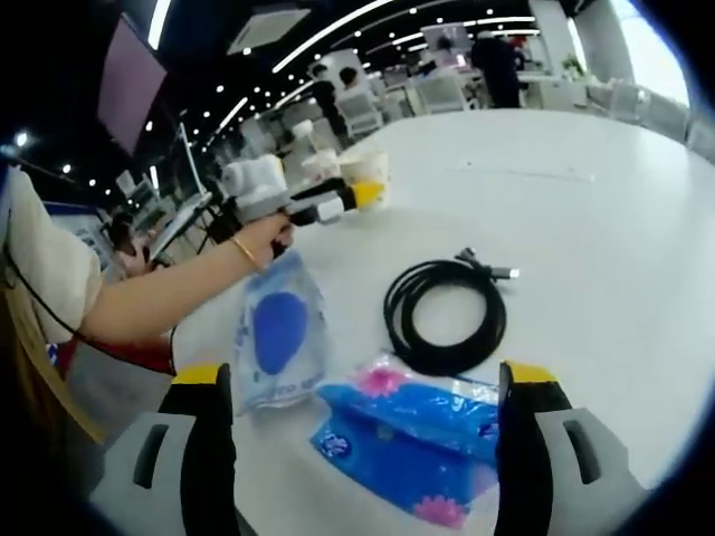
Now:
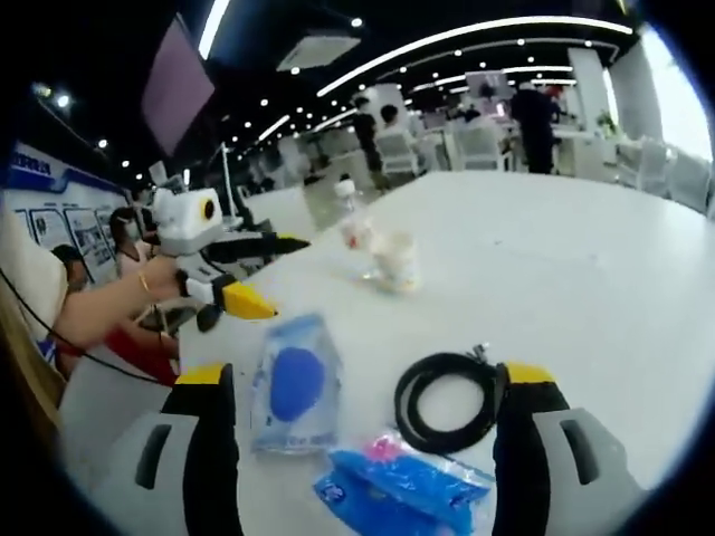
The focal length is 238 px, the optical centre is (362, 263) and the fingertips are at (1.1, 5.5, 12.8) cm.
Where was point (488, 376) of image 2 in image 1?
[484, 279]
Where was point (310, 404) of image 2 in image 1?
[295, 348]
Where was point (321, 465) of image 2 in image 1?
[316, 412]
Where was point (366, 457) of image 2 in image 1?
[365, 392]
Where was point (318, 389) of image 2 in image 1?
[302, 329]
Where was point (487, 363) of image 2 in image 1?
[480, 265]
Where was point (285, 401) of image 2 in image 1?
[270, 351]
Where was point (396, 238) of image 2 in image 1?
[366, 154]
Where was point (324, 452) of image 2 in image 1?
[316, 394]
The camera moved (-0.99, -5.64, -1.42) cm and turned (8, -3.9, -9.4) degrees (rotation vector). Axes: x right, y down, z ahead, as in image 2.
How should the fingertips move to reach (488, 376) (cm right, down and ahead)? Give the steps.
Match in image 1: (484, 279)
Lens distortion: too large to triangulate
Depth ~ 19.3 cm
Right of the camera ~ 12.5 cm
Down from the camera ~ 11.3 cm
From the fingertips = (right, down, depth) - fingertips = (12.5, 11.3, 19.3) - (1.1, 5.5, 12.8) = (11.4, 5.8, 6.5) cm
Between the fingers? no
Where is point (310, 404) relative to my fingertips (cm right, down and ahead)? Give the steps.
Match in image 1: (295, 348)
Lens distortion: too large to triangulate
Depth ~ 22.8 cm
Right of the camera ~ -5.9 cm
Down from the camera ~ 15.9 cm
From the fingertips = (right, down, depth) - fingertips = (-5.9, 15.9, 22.8) - (1.1, 5.5, 12.8) = (-7.0, 10.4, 10.0) cm
Between the fingers? no
